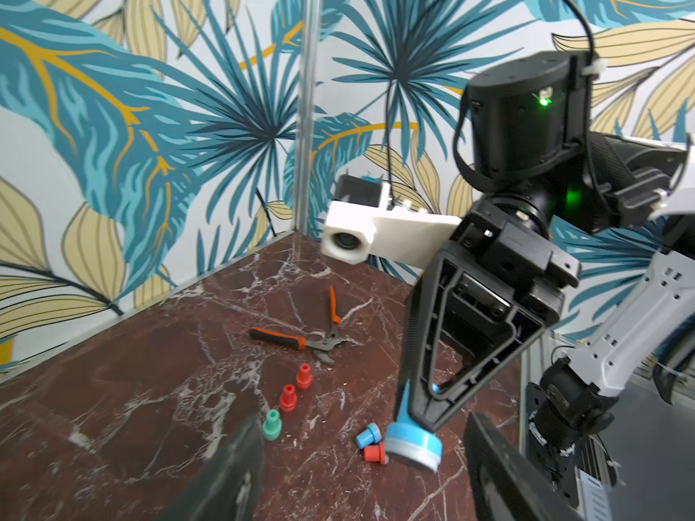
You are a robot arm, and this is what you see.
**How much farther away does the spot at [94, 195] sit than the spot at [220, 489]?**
432 millimetres.

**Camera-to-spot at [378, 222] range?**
183 millimetres.

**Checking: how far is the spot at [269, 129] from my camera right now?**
773 millimetres.

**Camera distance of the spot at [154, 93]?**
522 millimetres.

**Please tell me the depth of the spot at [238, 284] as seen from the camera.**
702 millimetres.

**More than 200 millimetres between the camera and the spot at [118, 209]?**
Yes.

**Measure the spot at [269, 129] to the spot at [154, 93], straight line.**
287 millimetres.

